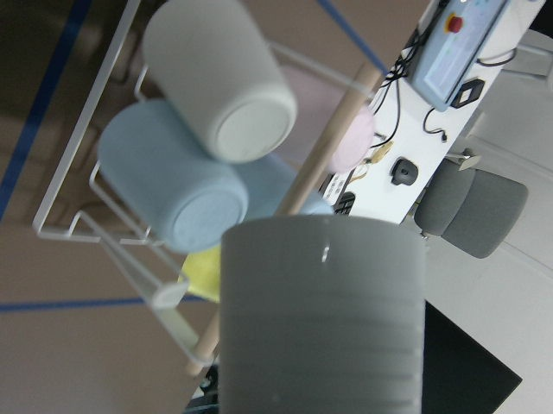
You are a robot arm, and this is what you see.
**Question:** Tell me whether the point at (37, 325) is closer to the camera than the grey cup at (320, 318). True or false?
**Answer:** false

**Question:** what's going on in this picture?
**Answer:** a tilted wrist-camera view of pastel cups in a white wire rack with a wooden bar, with a grey ridged object up close and a white desk and office chair in the background.

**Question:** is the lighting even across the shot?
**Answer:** no, the left side is fairly dim while the desk and floor on the right are much brighter.

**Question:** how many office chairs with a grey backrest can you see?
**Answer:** just one

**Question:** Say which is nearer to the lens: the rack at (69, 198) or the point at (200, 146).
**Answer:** point at (200, 146)

